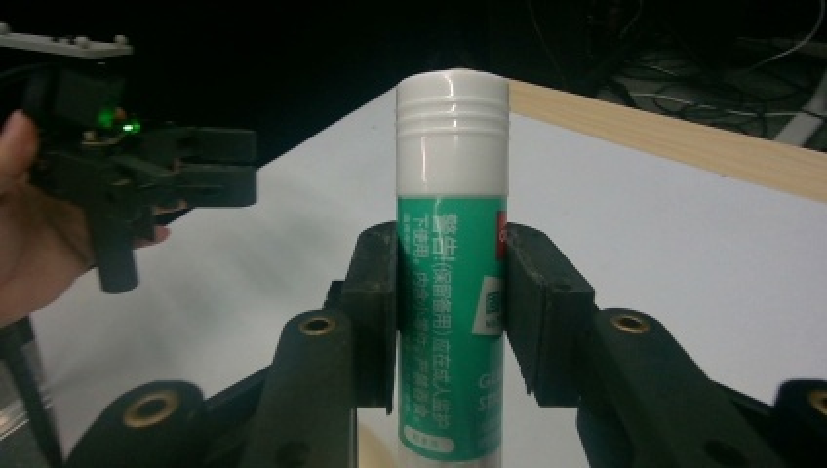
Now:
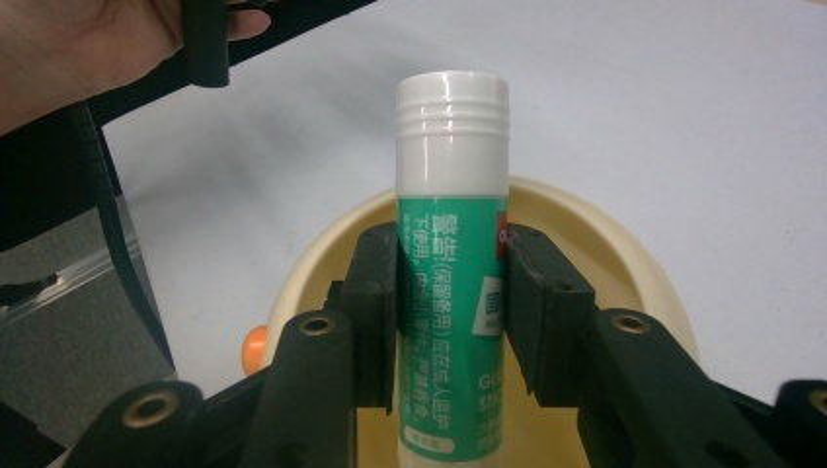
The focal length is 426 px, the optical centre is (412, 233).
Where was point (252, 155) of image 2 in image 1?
[164, 331]
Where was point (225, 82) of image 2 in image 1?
[128, 287]
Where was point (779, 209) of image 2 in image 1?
hidden
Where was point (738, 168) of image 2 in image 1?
hidden
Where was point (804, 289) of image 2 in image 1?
hidden
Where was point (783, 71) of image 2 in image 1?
[588, 210]
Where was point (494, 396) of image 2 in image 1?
on the gripper
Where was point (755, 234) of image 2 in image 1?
hidden
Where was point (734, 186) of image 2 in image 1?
hidden
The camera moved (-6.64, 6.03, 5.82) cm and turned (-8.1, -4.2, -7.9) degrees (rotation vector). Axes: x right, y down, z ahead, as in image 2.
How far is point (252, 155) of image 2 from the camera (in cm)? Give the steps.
Match in image 1: (164, 331)
Lens distortion: small
With the camera's turn undone = (164, 331) rotated by (8.1, 4.2, 7.9) degrees = (201, 236)
Parallax in y = 236 - 155 = 81 px
Pixels from centre = 236 - 233 = 3 px
Depth = (focal length × move down - pixels from centre × move ahead) / parallax = (426 × 6.03 - 3 × 5.82) / 81 = (2568.78 - 17.46) / 81 = 2551.32 / 81 = 31.5 cm
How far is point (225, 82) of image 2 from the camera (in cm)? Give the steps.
Match in image 1: (128, 287)
Lens distortion: small
With the camera's turn undone = (128, 287) rotated by (8.1, 4.2, 7.9) degrees = (171, 190)
Parallax in y = 190 - 82 = 108 px
Pixels from centre = 190 - 233 = -43 px
Depth = (focal length × move down - pixels from centre × move ahead) / parallax = (426 × 6.03 - (-43) × 5.82) / 108 = (2568.78 - (-250.26)) / 108 = 2819.04 / 108 = 26.1 cm
